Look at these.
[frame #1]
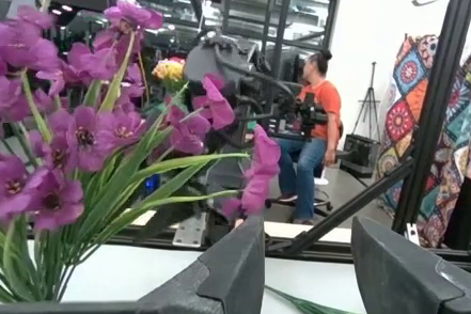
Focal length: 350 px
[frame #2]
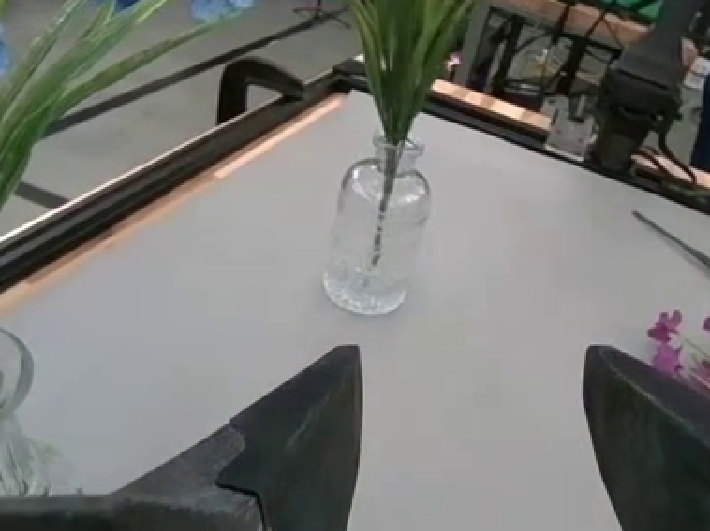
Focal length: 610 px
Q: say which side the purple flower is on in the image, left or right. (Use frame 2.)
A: right
